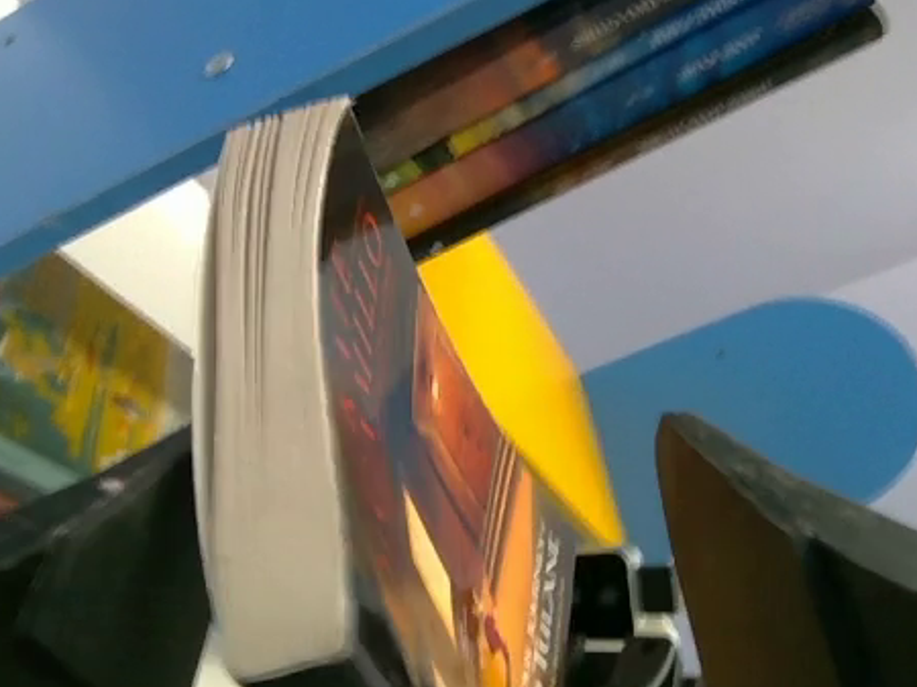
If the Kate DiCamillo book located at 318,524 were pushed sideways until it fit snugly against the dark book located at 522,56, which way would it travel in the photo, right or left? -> right
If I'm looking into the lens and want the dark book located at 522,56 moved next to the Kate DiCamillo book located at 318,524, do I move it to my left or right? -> right
